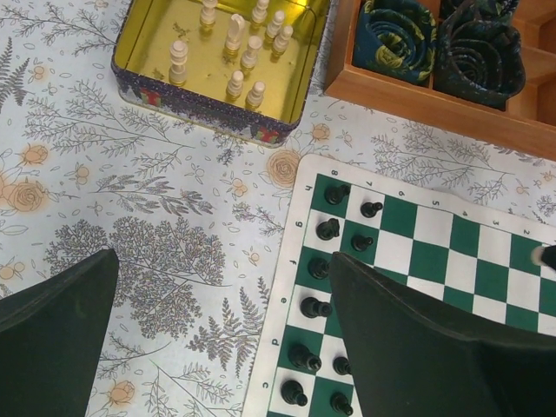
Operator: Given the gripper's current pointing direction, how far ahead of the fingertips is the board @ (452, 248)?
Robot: 13.2 cm more.
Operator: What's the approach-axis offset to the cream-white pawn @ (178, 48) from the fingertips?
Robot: About 23.5 cm along the axis.
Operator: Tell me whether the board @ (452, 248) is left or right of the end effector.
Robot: Easy: right.
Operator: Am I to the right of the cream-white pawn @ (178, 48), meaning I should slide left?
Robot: Yes.
